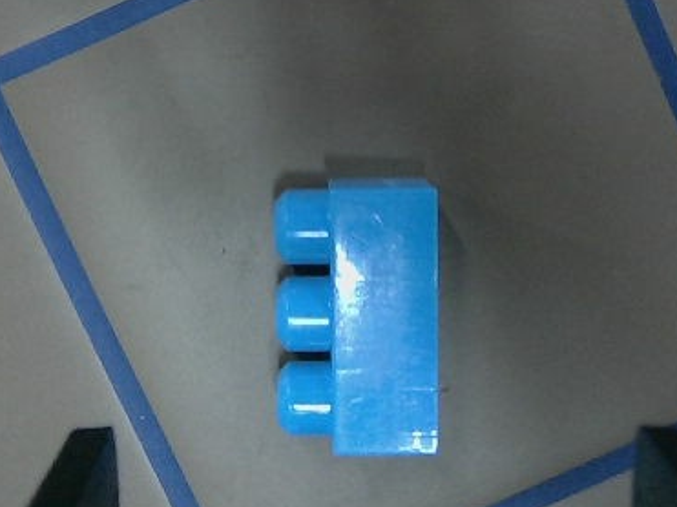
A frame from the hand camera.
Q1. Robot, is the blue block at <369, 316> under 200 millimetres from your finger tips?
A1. Yes.

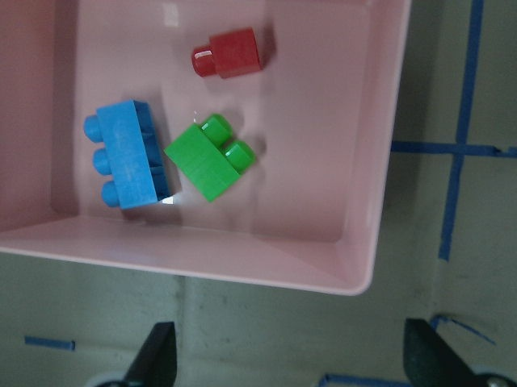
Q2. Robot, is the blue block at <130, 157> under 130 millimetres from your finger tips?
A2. No.

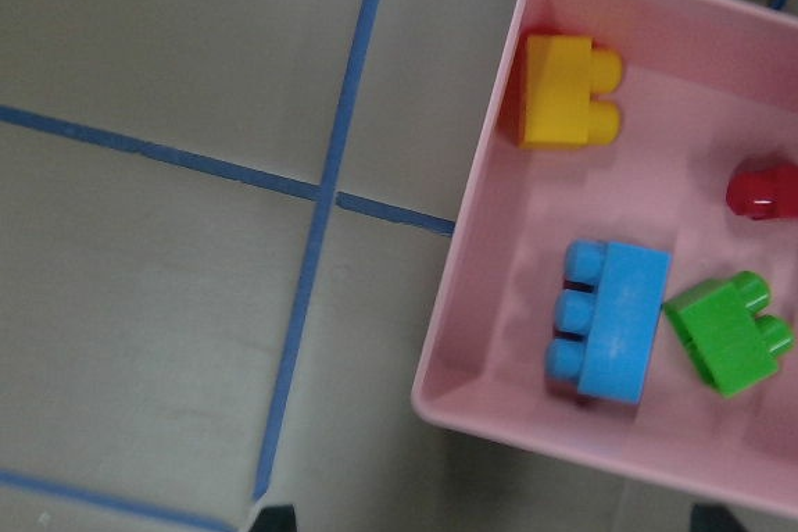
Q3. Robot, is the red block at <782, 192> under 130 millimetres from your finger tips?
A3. No.

